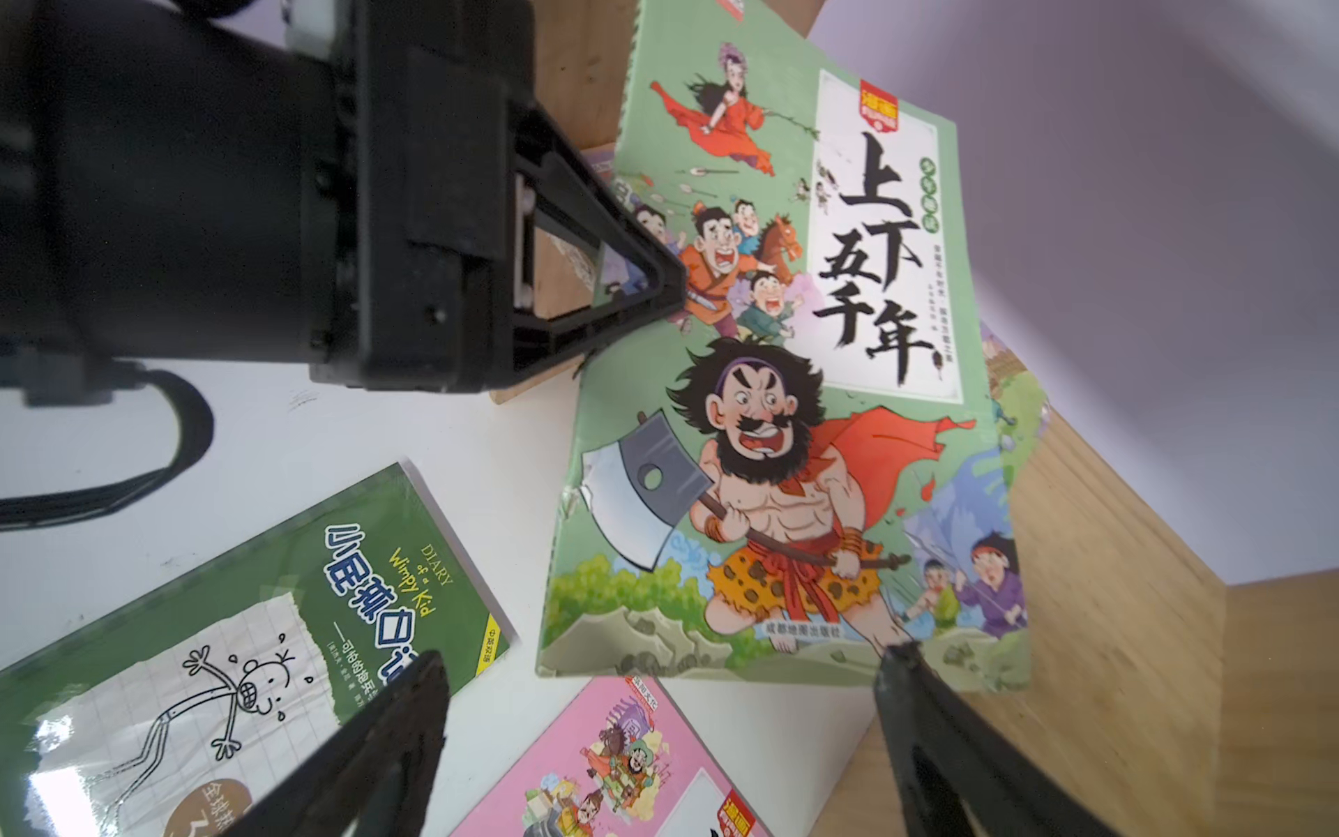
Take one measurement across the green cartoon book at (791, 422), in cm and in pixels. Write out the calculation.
Actual size ~ 23.5 cm
Edge pixels: (782, 680), (805, 41)
Apparent size = sqrt((805 - 782)**2 + (680 - 41)**2) = 639 px
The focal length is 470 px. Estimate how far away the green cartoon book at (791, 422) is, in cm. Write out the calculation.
Distance from the camera = focal length * actual size / apparent size = 470 * 23.5 / 639 = 17.3 cm
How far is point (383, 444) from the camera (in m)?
0.35
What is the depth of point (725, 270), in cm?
17.7
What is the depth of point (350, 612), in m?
0.29
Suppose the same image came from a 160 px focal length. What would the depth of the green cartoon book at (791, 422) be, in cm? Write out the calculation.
Distance from the camera = focal length * actual size / apparent size = 160 * 23.5 / 639 = 5.9 cm
